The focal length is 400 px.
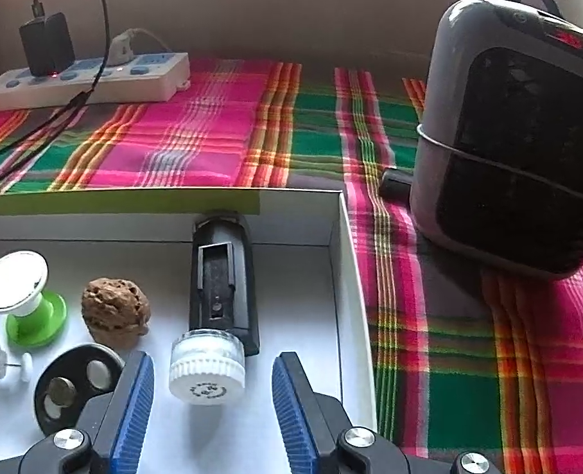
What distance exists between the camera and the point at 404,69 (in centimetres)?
44.3

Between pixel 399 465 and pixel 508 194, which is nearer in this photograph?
pixel 399 465

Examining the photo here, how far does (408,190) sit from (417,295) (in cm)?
7.8

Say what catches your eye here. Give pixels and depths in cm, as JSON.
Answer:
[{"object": "capped black tube", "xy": [219, 303], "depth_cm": 14.8}, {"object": "tray", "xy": [352, 295], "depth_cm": 14.7}]

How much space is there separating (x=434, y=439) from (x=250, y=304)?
93 mm

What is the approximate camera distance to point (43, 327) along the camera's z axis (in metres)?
0.15

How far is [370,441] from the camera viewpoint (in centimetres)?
7.8

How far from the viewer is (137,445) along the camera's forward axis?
0.08 meters

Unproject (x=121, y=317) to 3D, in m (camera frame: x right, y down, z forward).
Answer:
(-0.063, 0.030, 0.136)

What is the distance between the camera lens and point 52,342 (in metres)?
0.15

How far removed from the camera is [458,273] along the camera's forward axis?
0.654 ft

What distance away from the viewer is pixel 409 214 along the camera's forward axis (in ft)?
0.76

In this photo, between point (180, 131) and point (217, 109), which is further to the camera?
point (217, 109)

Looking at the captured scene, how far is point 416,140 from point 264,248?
179 mm

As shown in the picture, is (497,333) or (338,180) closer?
(497,333)

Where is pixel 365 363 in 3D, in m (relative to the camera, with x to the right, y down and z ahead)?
(0.025, 0.040, 0.121)

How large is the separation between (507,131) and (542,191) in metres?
0.03

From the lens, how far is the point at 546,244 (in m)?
0.17
